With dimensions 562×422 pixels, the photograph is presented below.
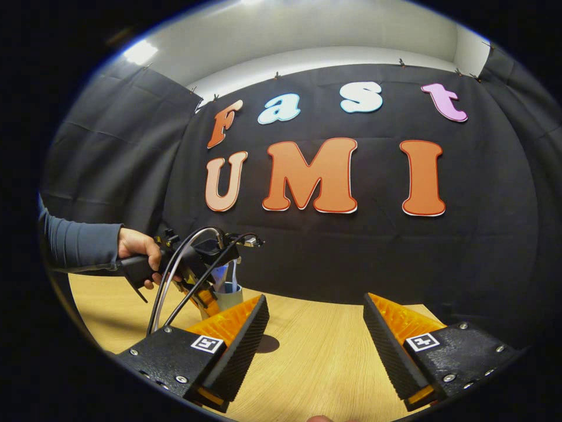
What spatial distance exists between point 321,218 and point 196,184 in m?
0.760

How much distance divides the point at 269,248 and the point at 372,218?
393mm

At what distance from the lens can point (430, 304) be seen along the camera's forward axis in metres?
0.388

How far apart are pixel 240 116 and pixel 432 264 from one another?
3.683ft

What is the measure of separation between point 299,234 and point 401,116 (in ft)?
1.989

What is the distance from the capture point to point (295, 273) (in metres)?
0.641

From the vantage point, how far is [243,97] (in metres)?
0.910

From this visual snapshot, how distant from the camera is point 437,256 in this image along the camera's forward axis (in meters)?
0.399

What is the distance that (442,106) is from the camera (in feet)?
1.248

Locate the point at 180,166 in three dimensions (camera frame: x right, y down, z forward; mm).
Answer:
(-666, -320, 1062)

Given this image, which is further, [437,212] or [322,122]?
[322,122]

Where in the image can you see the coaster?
(268, 343)

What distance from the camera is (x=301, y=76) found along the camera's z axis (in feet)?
2.376

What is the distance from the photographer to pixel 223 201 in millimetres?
855

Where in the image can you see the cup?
[228, 296]

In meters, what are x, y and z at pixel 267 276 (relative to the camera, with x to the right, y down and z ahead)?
(-0.062, 0.291, 0.702)

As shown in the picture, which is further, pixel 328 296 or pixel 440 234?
pixel 328 296

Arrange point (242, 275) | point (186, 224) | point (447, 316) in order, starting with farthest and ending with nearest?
point (186, 224), point (242, 275), point (447, 316)

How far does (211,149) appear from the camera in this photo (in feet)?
3.182
